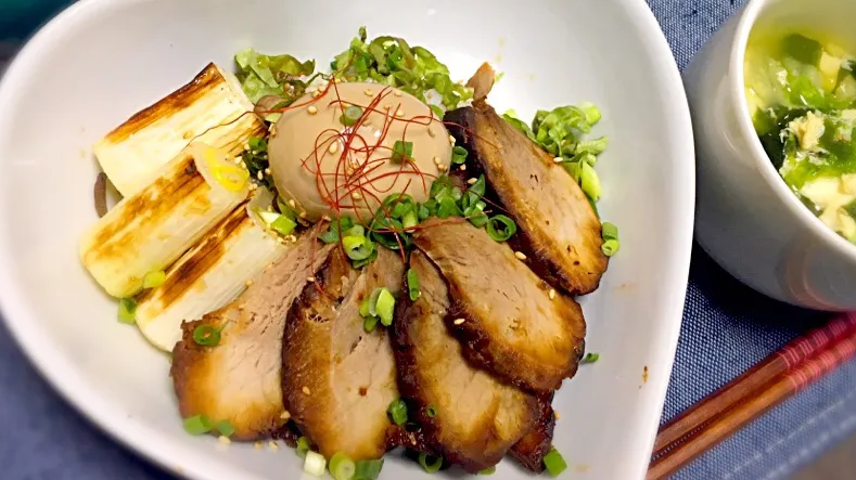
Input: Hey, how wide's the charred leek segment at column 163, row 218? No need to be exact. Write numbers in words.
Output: Two centimetres.
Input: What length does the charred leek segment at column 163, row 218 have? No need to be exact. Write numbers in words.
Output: Five centimetres.
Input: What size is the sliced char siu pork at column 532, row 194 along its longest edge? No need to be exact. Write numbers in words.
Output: Seven centimetres.
